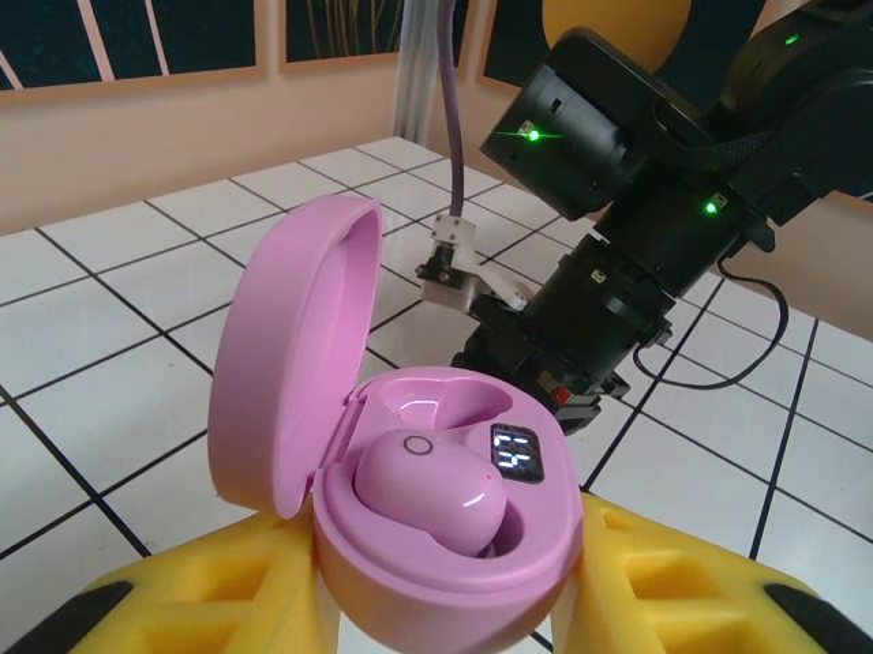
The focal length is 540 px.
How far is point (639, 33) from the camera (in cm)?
62.3
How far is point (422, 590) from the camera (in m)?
0.06
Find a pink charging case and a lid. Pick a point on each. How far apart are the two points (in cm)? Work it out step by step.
Pink charging case: pixel (444, 593), depth ≈ 6.3 cm
Lid: pixel (302, 309), depth ≈ 5.8 cm
Gap across the image ≈ 3.6 cm
Depth gap = 6.3 - 5.8 = 0.5 cm
Distance = √(gap across the image² + depth gap²) = √(3.6² + 0.5²) = 3.6 cm
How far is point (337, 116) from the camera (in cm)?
72.8
